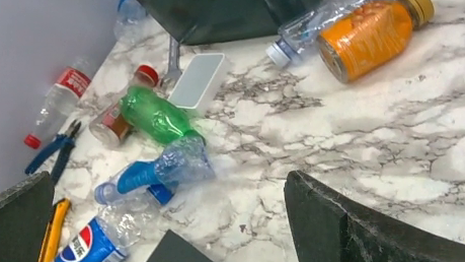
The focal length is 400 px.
The fingertips would draw even with the gold cap after a forward move of eleven inches.
From the fingertips, the distance to the blue-capped bottle at (99, 248) comes to fifteen inches.
The left/right displacement of the gold cap relative to the tool tip is ten inches to the right.
